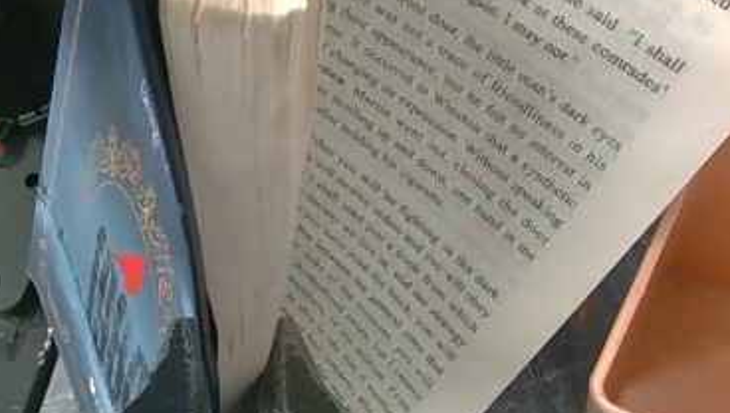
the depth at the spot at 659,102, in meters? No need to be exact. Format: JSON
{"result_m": 0.16}
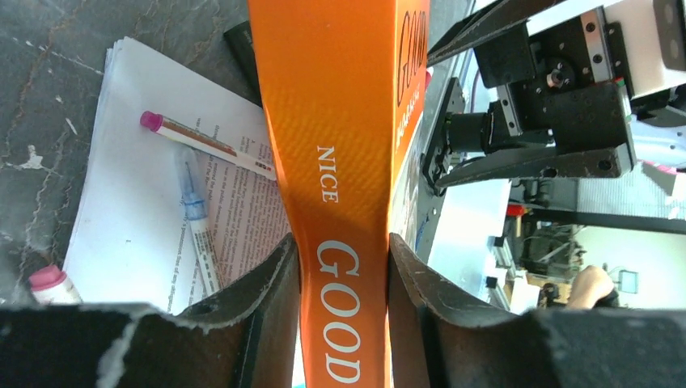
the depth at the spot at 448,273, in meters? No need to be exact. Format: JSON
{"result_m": 0.64}
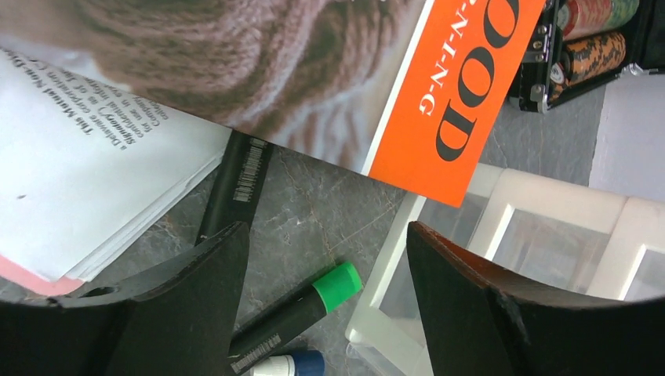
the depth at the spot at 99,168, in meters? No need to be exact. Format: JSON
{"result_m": 0.14}
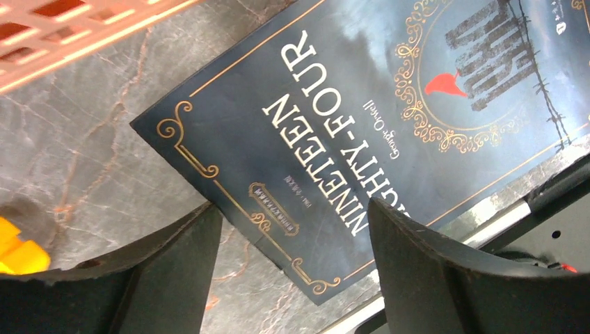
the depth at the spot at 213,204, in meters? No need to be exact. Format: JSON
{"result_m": 0.13}
